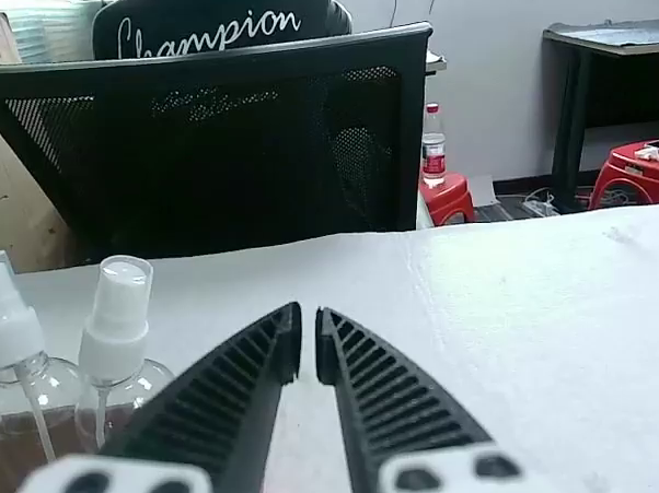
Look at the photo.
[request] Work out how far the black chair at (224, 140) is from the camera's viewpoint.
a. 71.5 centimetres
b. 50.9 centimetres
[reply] b
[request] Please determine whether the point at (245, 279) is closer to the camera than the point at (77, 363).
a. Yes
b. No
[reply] b
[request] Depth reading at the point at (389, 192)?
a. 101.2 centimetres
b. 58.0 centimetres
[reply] b
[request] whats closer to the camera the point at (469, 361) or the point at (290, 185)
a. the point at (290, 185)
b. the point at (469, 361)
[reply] b
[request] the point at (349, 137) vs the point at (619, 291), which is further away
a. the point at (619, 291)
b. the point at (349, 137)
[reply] b
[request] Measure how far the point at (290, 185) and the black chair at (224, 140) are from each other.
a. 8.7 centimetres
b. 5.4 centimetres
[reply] a
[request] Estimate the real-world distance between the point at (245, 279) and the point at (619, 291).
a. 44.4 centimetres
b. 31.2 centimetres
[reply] b
